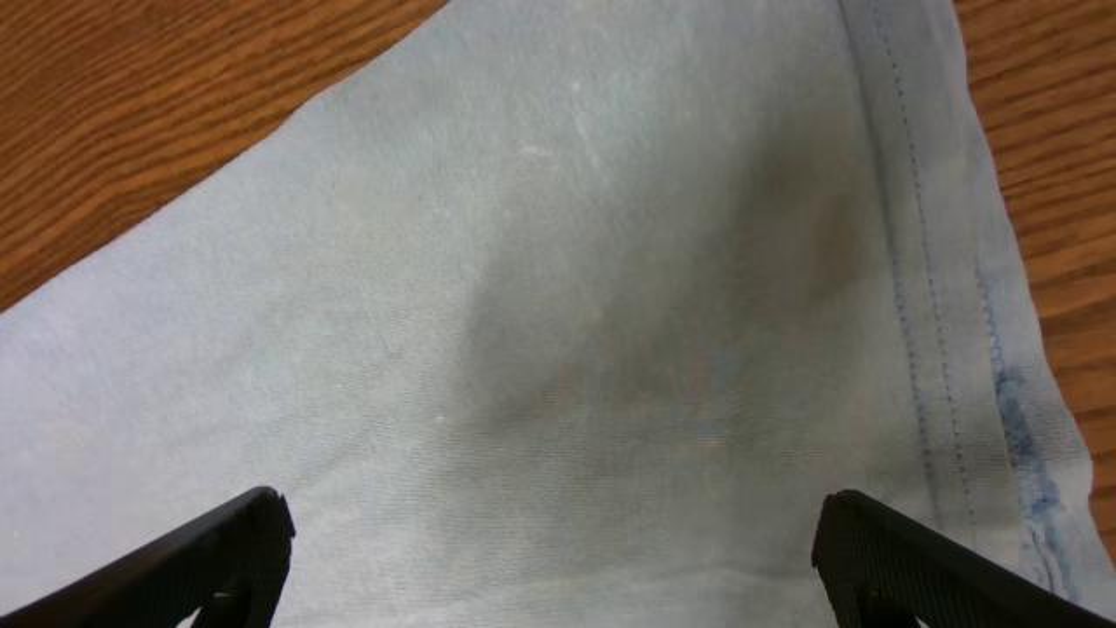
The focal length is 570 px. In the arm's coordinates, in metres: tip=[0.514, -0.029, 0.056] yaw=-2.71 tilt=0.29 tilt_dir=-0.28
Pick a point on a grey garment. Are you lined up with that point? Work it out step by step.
Grey garment: pixel (571, 307)
Going straight down, the gripper lands at: (602, 391)
Gap right in the image ≈ -0.009 m
Gap up in the image ≈ 0.022 m
Image right, in the arm's axes = (cos(yaw), sin(yaw)) = (cos(-2.71), sin(-2.71)) = (-0.908, -0.418)
Image up, in the arm's axes = (-sin(yaw), cos(yaw)) = (0.418, -0.908)
Move = gap right × image right + gap up × image up = -0.009 × (-0.908, -0.418) + 0.022 × (0.418, -0.908) = (0.017, -0.016) m
Goal = tip + move = (0.514, -0.029) + (0.017, -0.016) = (0.531, -0.045) m
Distance to move = √(0.017² + (-0.016)²) = 0.023 m
Lined up (within 0.02 m)? 0.023 ≥ 0.02, so no
